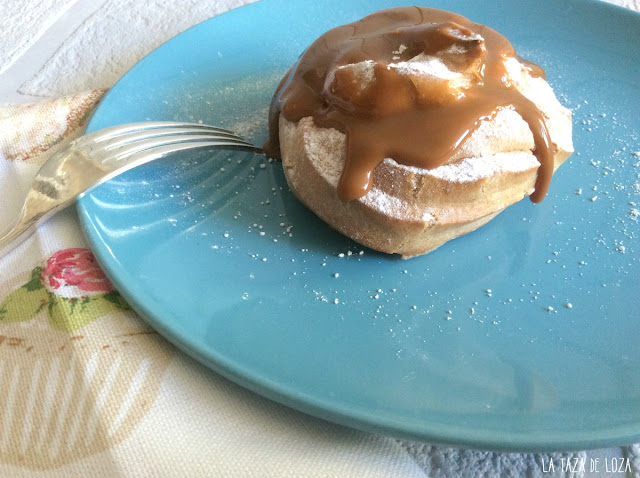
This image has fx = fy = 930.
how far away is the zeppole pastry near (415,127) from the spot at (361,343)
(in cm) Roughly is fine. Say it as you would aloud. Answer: Seven centimetres.
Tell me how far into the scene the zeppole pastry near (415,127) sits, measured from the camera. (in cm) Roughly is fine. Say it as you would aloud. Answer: Twenty-seven centimetres.
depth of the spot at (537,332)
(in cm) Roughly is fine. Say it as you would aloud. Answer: Twenty-six centimetres.
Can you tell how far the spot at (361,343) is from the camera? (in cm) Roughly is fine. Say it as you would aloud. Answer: Twenty-six centimetres.
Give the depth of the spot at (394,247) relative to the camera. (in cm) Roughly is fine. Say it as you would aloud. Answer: Twenty-eight centimetres.
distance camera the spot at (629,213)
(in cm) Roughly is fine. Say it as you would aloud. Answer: Thirty centimetres.
